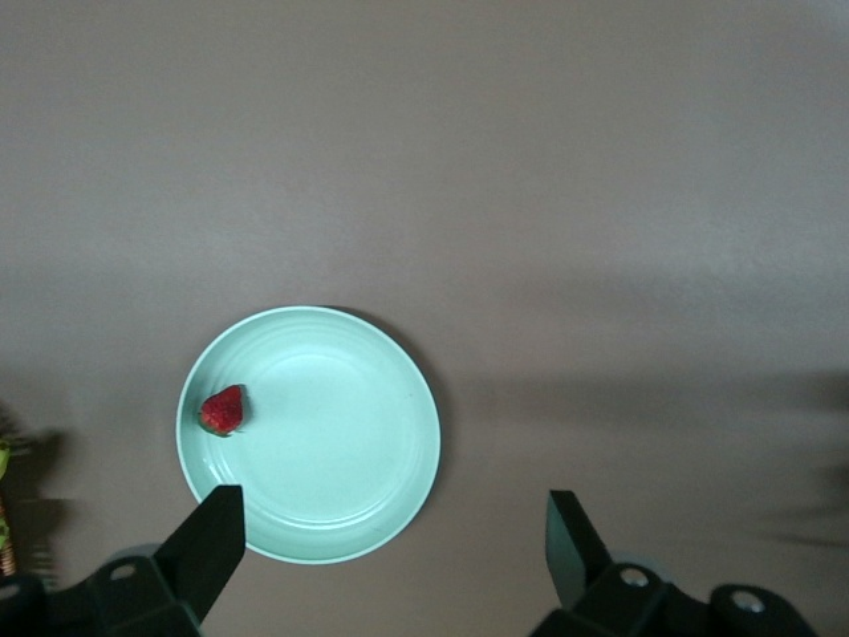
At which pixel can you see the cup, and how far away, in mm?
cup not found
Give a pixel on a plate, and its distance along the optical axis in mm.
<358, 504>, 404 millimeters
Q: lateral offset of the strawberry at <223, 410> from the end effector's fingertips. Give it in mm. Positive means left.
142
